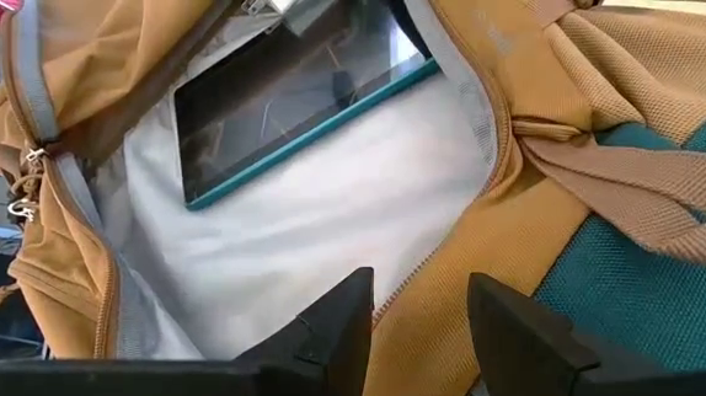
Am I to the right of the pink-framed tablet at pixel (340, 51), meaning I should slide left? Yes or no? Not visible.
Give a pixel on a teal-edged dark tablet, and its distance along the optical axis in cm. (299, 103), 24 centimetres
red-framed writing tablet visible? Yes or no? No.
